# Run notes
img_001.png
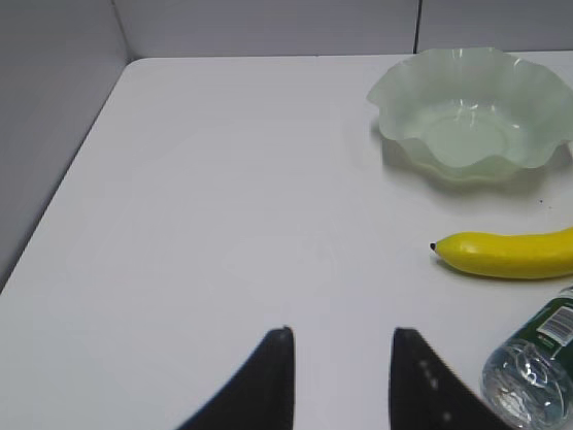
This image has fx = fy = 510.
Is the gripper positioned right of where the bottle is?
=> nope
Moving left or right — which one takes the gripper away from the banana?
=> left
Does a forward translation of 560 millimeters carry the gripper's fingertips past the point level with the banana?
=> yep
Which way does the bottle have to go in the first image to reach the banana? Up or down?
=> up
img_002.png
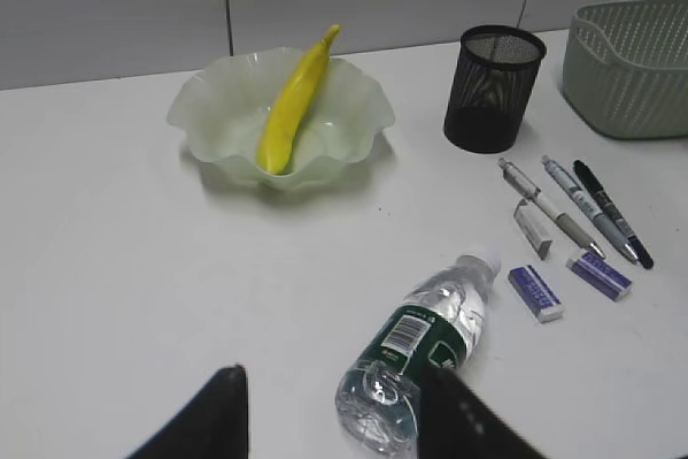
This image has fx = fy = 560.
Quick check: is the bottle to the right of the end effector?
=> yep
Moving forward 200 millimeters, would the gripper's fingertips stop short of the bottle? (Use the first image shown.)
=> nope
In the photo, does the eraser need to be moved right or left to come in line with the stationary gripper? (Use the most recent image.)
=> left
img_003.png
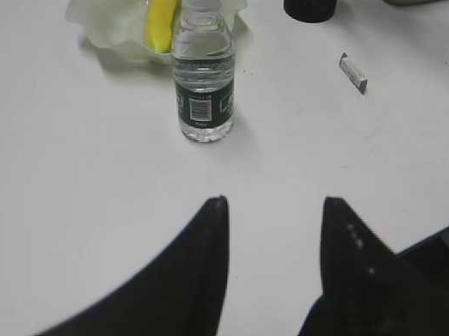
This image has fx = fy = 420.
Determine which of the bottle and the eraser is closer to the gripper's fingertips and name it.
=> the bottle
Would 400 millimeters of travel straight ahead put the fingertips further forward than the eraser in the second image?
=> yep
